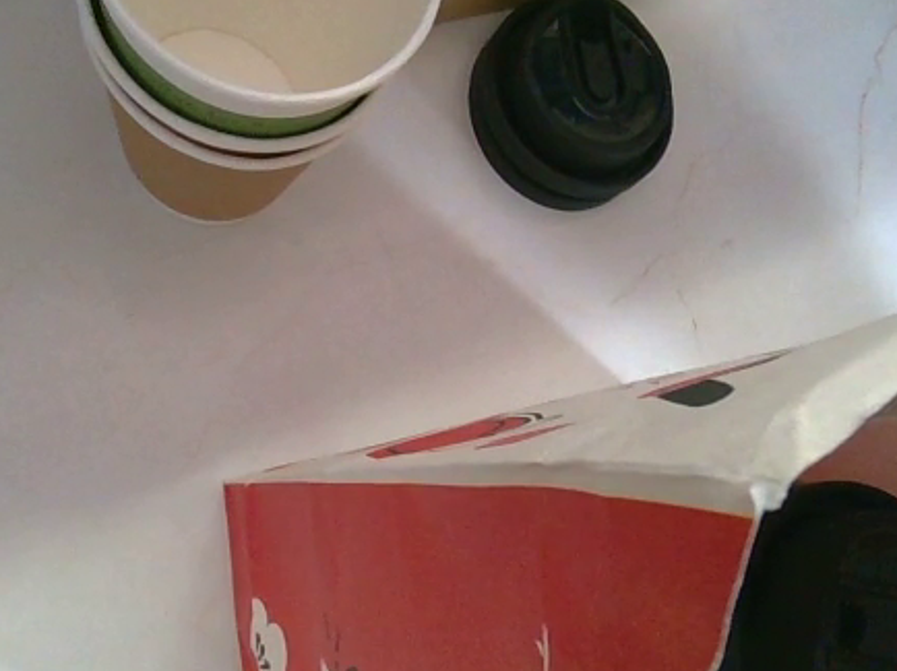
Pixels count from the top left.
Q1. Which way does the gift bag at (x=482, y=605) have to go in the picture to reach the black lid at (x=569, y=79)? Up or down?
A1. up

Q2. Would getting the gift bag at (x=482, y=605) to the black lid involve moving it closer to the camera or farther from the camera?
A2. farther

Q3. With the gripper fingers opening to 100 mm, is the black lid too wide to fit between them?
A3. nope

